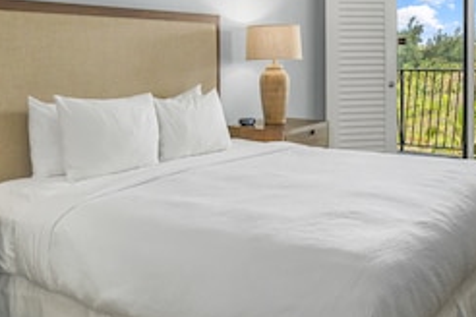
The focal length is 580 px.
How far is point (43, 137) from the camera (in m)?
2.848
